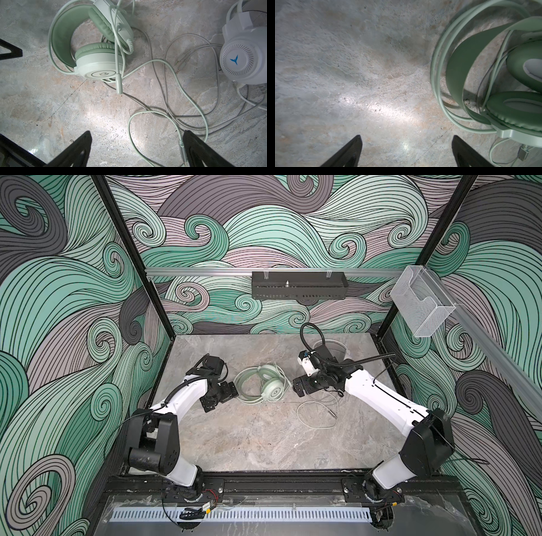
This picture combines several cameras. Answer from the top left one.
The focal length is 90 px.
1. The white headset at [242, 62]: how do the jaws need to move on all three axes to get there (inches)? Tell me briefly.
I'd say 7.7 in to the right, 1.6 in up and 4.2 in forward.
